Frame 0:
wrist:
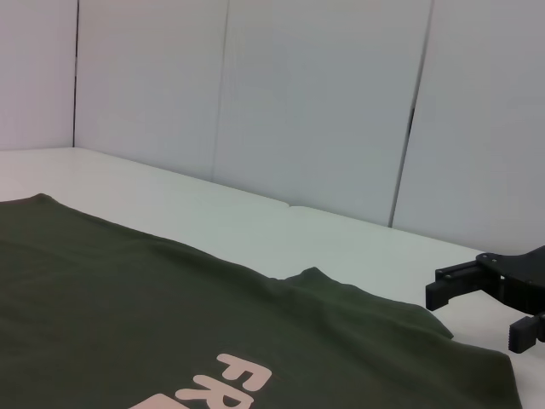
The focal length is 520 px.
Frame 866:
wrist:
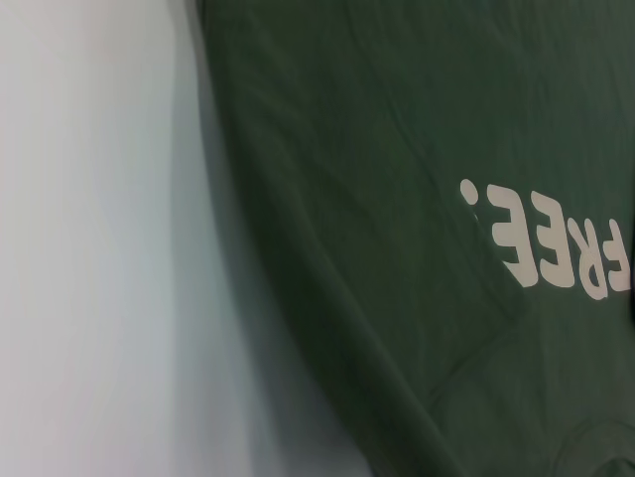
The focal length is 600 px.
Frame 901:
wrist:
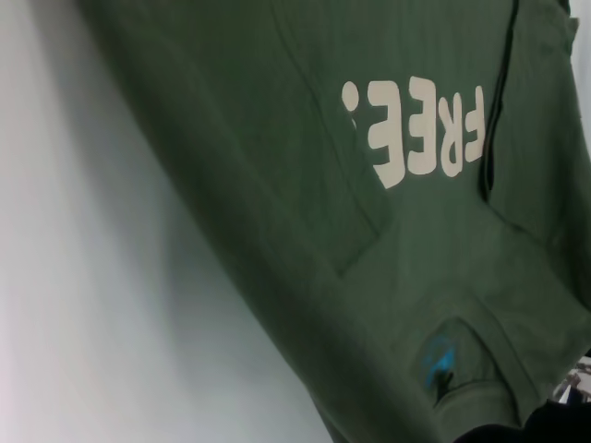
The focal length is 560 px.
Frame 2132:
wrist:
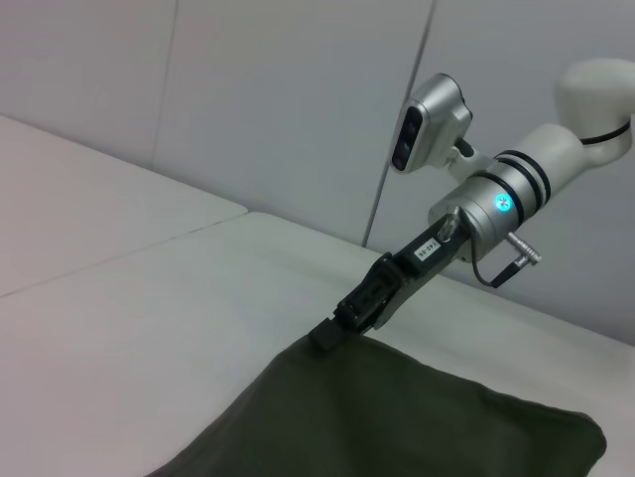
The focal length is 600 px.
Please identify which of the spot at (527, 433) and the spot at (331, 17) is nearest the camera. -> the spot at (527, 433)
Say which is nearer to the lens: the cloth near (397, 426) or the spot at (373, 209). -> the cloth near (397, 426)
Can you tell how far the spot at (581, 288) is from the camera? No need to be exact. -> 78 cm
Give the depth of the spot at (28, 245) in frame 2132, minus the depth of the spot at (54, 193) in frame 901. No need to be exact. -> 43 cm
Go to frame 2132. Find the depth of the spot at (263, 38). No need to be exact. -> 84 cm
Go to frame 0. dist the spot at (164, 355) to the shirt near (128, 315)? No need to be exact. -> 7 cm
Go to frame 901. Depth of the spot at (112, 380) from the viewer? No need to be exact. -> 18 cm
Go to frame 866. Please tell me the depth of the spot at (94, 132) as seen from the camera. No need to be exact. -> 18 cm
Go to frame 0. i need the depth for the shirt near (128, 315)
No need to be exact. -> 44 cm
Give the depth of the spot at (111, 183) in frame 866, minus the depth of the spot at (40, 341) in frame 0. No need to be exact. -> -21 cm
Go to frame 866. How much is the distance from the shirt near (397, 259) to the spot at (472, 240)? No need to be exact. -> 5 cm
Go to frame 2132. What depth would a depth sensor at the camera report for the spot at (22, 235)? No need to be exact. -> 61 cm
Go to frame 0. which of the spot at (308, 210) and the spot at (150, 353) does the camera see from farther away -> the spot at (308, 210)
